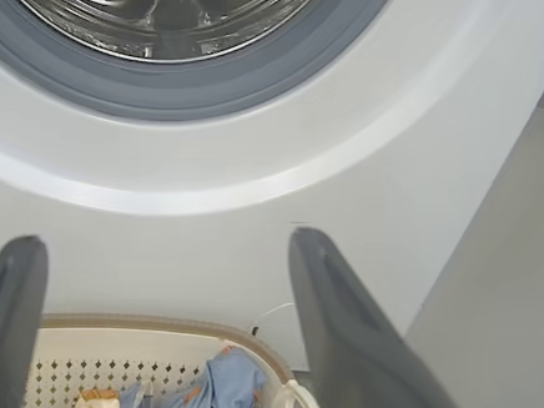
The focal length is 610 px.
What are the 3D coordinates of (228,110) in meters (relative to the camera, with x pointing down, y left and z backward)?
(-0.068, 0.032, -0.451)

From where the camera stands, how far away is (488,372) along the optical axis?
0.742 metres

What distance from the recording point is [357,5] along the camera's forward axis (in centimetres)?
41.3

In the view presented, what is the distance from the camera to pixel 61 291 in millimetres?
522

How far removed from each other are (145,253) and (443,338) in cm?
40.9

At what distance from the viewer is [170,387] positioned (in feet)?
1.764

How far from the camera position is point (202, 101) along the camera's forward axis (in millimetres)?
442

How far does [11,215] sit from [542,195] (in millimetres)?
901

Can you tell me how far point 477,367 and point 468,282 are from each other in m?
0.144

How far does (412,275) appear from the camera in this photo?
1.883ft

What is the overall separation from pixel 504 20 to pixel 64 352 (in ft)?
1.344

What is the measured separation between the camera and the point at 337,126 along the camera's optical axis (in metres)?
0.471

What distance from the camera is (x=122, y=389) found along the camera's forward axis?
532mm

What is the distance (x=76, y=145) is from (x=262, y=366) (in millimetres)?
228

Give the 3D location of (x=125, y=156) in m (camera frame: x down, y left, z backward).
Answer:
(-0.035, 0.112, -0.462)

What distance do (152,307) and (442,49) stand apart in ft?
1.059

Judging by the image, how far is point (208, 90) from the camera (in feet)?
1.435

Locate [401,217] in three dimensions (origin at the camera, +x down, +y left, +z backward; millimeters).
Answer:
(11, -103, -524)
